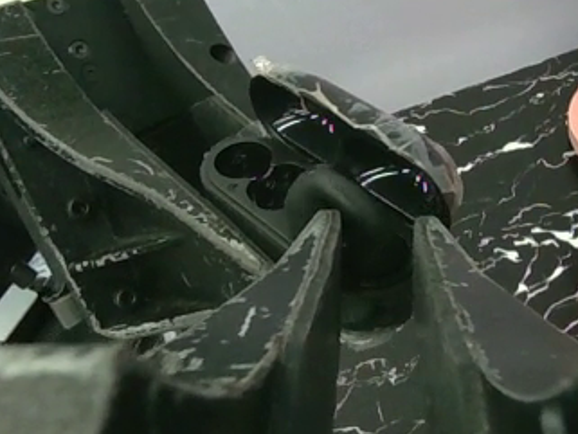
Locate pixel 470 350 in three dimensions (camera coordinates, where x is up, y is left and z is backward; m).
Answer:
(-0.015, -0.021, -0.080)

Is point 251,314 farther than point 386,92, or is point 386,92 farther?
point 386,92

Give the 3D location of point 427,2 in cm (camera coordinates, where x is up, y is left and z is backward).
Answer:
(22.2, -14.3, -70.5)

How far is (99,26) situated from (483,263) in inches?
16.23

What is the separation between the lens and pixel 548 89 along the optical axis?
69.7cm

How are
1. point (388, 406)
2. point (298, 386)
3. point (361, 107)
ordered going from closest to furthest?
point (298, 386) → point (361, 107) → point (388, 406)

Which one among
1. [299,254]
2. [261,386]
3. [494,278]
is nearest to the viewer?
[261,386]

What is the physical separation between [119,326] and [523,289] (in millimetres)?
394

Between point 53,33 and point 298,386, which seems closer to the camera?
point 298,386

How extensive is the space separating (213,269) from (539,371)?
120mm

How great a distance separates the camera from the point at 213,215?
0.176m

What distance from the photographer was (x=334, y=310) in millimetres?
140

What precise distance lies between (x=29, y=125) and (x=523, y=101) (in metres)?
0.593

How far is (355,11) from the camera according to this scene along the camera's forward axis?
0.692 m

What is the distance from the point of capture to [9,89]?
0.640 feet

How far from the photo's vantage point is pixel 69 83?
201 mm

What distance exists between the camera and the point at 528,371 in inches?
2.78

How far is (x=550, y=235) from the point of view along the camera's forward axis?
565 mm

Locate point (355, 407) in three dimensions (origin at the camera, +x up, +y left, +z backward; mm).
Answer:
(-131, -48, -503)

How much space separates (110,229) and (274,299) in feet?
0.409

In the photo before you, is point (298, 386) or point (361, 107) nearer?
point (298, 386)

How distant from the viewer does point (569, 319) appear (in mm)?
507

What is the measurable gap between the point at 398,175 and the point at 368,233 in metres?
0.015
